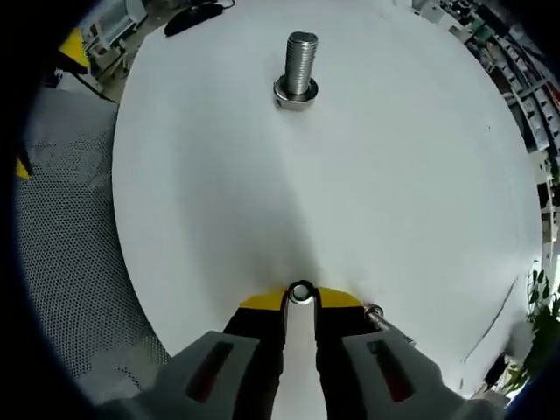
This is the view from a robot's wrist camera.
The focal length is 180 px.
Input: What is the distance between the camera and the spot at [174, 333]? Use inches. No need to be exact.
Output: 4 in.
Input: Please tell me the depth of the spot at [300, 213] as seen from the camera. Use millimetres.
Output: 131 mm.
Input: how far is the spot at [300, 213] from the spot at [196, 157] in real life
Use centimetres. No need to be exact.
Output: 9 cm.
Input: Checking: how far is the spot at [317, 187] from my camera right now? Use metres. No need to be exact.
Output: 0.13 m.
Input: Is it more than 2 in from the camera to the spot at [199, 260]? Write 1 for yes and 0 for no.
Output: 1
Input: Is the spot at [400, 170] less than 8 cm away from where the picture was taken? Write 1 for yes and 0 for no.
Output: 0
